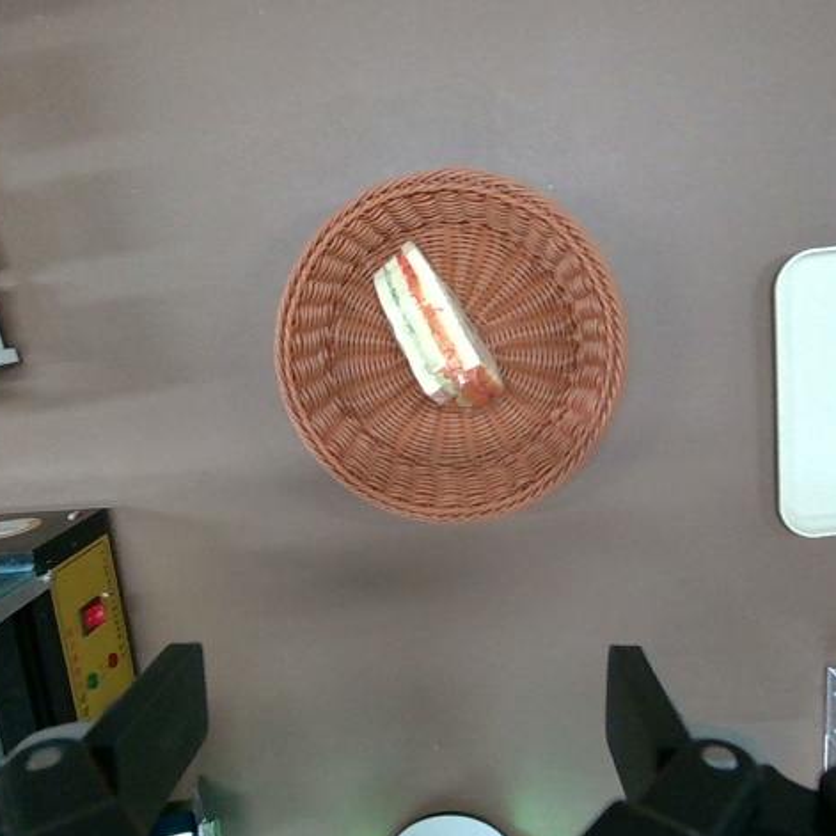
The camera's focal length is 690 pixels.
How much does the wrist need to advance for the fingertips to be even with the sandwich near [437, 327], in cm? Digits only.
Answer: 37.2
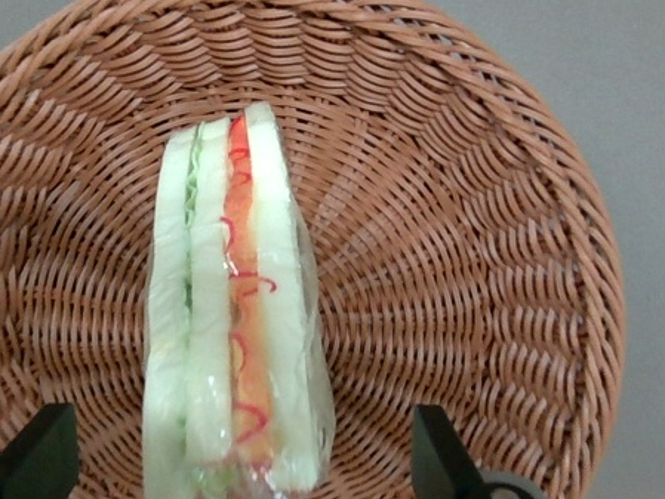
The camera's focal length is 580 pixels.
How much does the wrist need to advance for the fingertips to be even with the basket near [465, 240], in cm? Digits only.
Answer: 10.4
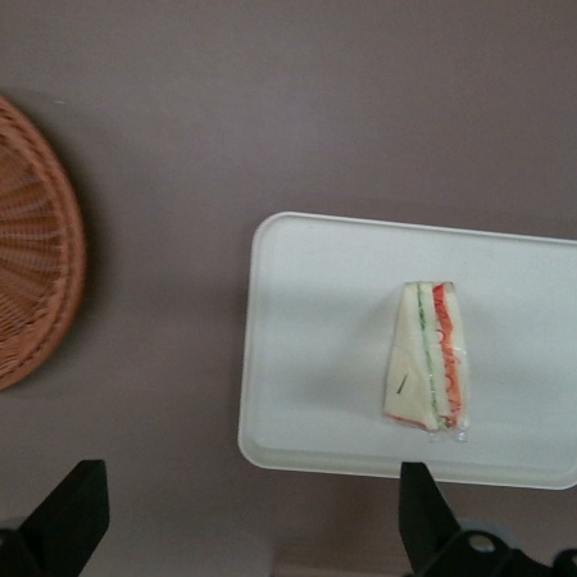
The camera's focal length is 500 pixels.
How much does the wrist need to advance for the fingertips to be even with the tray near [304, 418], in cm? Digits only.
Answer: 33.9
